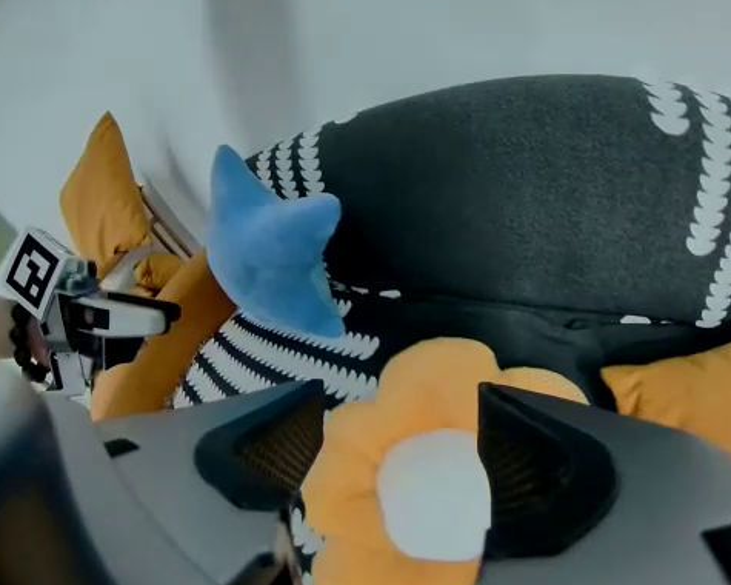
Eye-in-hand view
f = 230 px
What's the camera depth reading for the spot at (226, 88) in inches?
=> 13.6
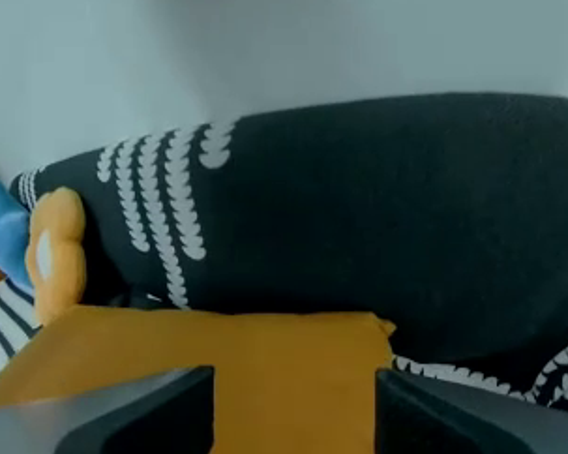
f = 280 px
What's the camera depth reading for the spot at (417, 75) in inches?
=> 9.1
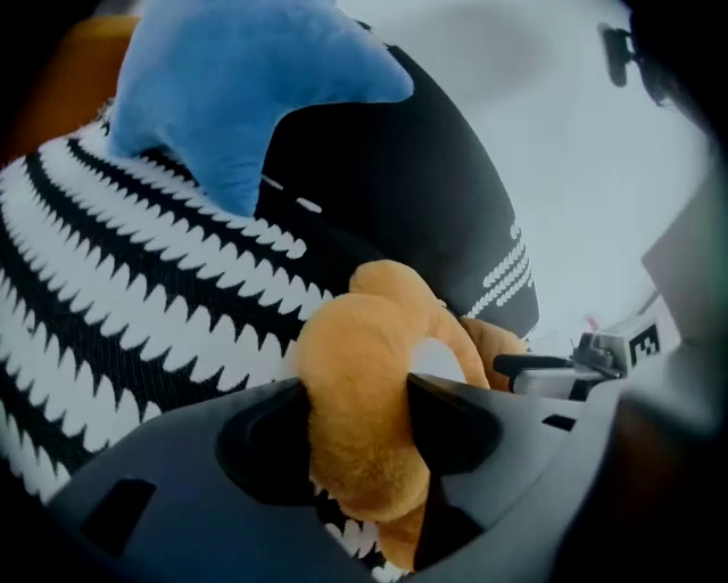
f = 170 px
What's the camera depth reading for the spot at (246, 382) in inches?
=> 3.5
